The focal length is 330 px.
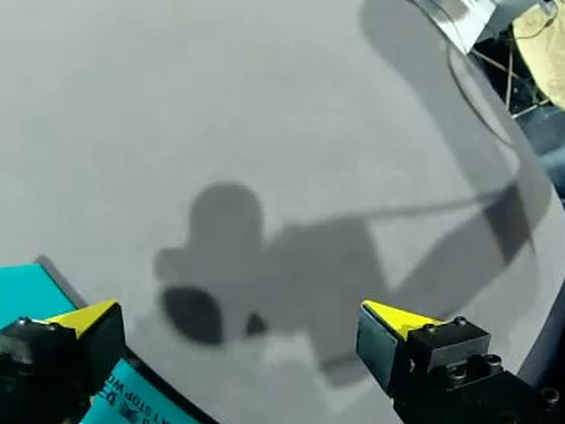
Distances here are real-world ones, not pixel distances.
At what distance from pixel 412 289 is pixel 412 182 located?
0.13 meters

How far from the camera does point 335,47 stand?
362 mm

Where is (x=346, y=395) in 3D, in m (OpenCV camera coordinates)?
(0.077, 0.212, 0.331)

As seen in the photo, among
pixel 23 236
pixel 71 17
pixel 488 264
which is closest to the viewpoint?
pixel 23 236

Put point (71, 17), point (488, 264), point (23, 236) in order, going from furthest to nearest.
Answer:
point (488, 264) > point (71, 17) > point (23, 236)

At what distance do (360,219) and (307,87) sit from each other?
6.23 inches

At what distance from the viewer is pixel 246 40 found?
1.104 feet

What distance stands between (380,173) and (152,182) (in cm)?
24.7

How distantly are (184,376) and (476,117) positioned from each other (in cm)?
50.3

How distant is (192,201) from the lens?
0.31 m

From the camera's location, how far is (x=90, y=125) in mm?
290

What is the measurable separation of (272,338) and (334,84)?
0.29m

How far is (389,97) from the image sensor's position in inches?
14.67

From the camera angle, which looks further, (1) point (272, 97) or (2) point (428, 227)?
(2) point (428, 227)

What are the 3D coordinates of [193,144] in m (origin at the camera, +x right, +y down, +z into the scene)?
(-0.089, -0.068, 0.314)

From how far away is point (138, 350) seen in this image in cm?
28.4

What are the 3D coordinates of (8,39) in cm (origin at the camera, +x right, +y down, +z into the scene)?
(-35.1, -21.9, 26.4)

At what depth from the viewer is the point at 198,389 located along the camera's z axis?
0.966 ft

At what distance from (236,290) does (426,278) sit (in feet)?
0.74

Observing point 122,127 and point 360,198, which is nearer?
point 122,127

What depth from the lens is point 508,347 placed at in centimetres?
39.9

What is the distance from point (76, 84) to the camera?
0.29 metres

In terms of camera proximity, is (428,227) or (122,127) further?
(428,227)
